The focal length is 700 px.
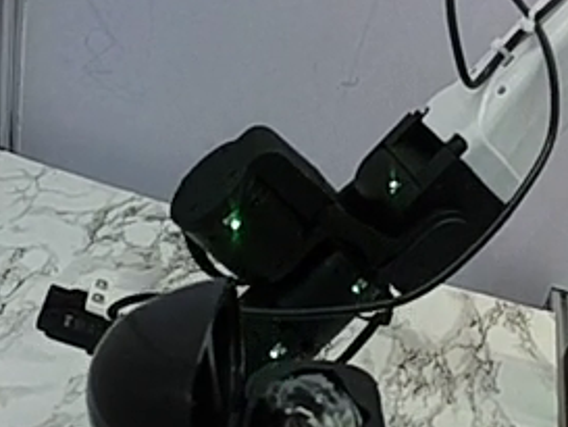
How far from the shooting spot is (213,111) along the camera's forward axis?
0.809 metres

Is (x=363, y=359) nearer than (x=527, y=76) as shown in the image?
No

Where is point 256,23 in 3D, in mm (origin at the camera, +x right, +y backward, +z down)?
(-30, -751, -207)

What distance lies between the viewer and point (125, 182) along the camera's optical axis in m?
0.886

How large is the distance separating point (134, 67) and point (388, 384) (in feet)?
1.583

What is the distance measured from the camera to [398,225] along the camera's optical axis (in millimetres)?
364

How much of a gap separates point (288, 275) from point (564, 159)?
1.468ft

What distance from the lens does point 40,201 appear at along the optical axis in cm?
75.6

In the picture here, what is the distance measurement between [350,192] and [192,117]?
0.461 m

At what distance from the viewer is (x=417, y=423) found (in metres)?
0.532

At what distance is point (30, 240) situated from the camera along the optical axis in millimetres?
681

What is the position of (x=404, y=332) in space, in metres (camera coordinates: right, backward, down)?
(0.113, -0.647, 0.112)

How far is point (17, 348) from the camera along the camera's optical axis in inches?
21.10

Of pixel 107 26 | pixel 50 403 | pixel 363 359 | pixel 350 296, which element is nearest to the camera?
pixel 350 296

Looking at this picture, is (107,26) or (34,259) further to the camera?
(107,26)

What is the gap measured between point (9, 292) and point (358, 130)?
0.402 meters

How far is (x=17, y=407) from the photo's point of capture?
0.480 m

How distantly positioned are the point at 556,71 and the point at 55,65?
2.230ft

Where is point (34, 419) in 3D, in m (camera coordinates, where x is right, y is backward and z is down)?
(-0.180, -0.473, 0.151)

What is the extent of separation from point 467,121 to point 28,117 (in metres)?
0.701

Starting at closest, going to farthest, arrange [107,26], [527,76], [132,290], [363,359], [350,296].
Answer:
[527,76] → [350,296] → [363,359] → [132,290] → [107,26]

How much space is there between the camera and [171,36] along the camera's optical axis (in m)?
0.788

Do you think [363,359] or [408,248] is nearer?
[408,248]
